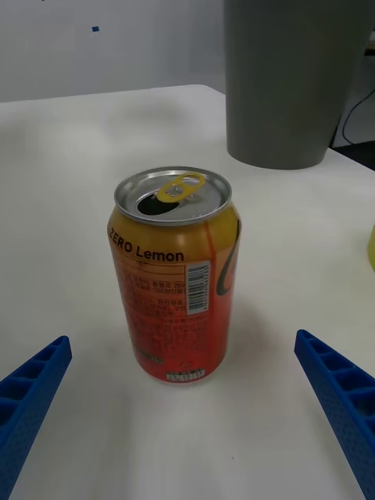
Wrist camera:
**Question:** Would you mind estimating how wide the can near [175, 251] is? Reply in plain English.
**Answer:** roughly 6.0 centimeters

**Question:** Can you tell how far the can near [175, 251] is from the camera? Reply in plain English.
**Answer:** Its depth is about 12.7 centimeters.

